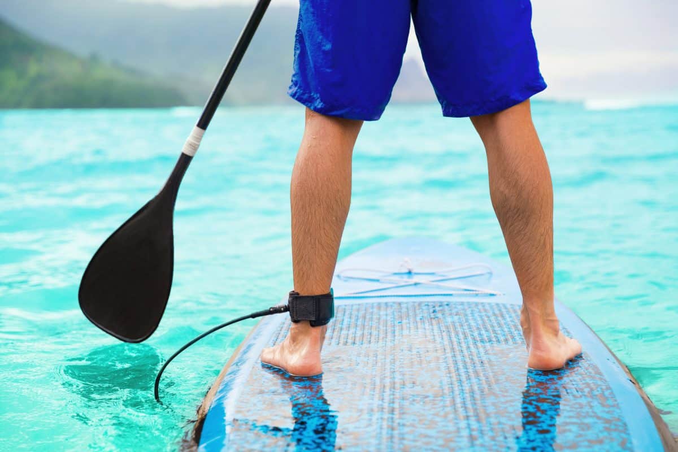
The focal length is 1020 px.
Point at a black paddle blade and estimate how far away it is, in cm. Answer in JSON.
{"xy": [135, 268], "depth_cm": 202.3}
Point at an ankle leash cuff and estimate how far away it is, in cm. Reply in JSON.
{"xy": [311, 308], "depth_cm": 190.7}
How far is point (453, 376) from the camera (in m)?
1.890
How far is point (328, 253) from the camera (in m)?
1.894
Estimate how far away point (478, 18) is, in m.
1.787
